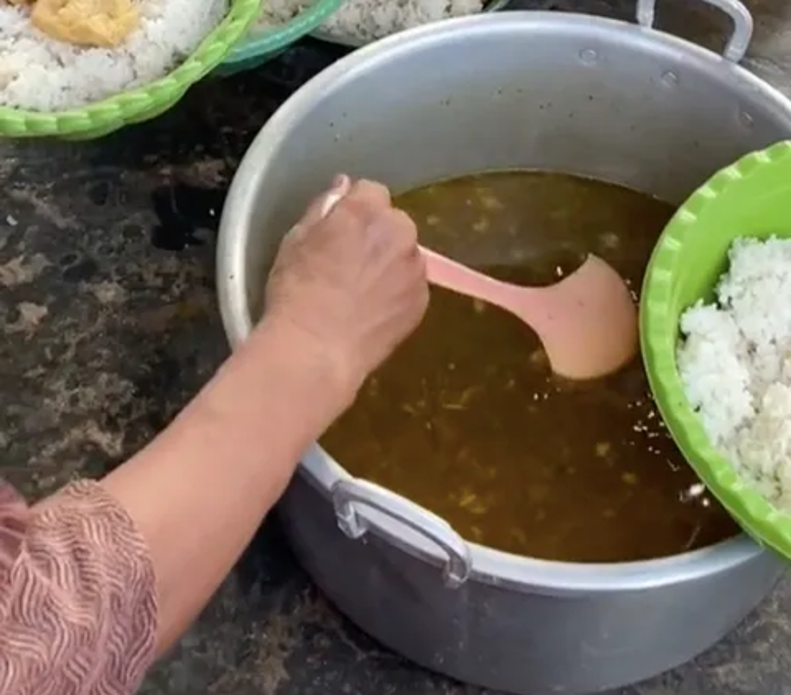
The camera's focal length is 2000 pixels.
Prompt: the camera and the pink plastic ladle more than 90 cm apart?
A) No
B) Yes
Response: B) Yes

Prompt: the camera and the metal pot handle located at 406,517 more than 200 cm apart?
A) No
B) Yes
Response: A) No

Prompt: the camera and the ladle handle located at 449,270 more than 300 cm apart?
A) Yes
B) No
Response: B) No

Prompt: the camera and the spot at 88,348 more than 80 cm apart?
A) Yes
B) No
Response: A) Yes

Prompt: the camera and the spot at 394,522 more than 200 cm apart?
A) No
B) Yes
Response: A) No

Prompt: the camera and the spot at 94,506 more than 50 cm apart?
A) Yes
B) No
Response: A) Yes

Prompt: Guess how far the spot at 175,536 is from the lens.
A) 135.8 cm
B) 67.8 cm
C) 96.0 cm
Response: C) 96.0 cm

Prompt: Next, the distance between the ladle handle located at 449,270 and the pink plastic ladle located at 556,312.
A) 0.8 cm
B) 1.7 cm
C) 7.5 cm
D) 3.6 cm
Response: C) 7.5 cm

